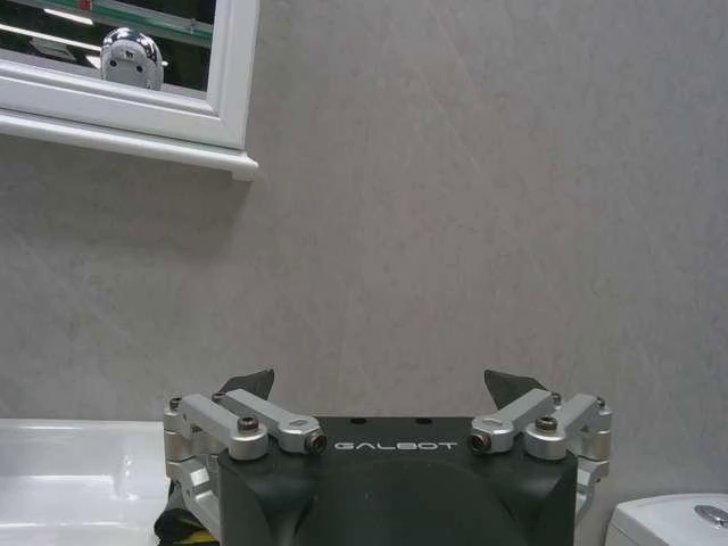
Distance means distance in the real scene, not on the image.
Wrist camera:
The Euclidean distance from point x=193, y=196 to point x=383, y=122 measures 30.6 cm.
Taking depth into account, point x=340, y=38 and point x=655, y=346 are 84.1 cm apart.
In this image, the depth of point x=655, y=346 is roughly 89.9 cm.
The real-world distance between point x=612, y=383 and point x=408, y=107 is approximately 67.0 cm.
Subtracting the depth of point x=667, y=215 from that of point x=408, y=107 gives -16.9 cm.
